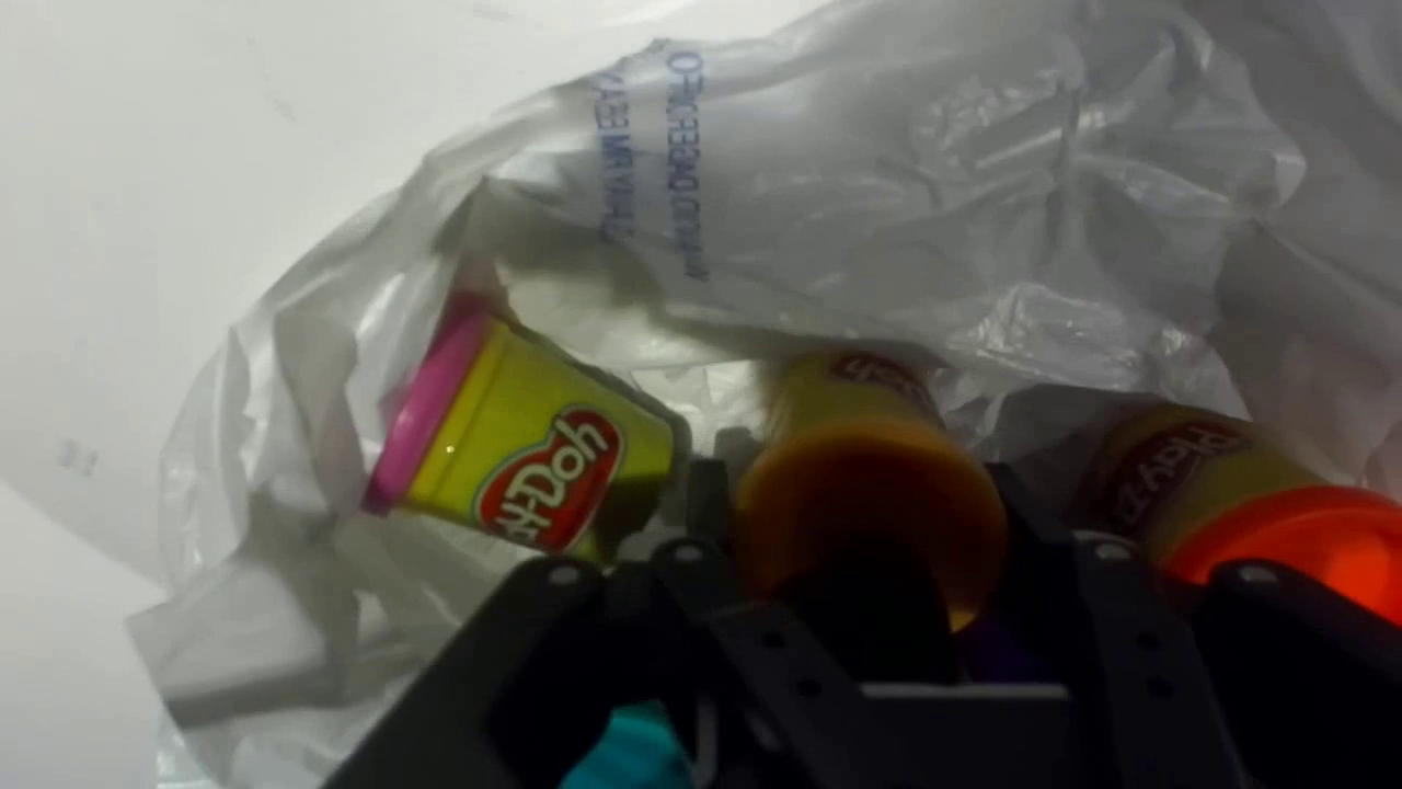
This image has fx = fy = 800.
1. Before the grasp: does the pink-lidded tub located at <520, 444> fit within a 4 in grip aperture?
yes
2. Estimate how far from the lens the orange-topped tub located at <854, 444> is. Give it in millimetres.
139 mm
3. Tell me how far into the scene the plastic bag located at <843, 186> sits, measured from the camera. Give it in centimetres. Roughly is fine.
15 cm
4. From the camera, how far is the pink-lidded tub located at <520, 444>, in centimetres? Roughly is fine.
16 cm
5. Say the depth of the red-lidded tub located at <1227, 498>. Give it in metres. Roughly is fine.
0.15 m
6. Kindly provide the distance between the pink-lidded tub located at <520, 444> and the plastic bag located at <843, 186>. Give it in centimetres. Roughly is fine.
8 cm
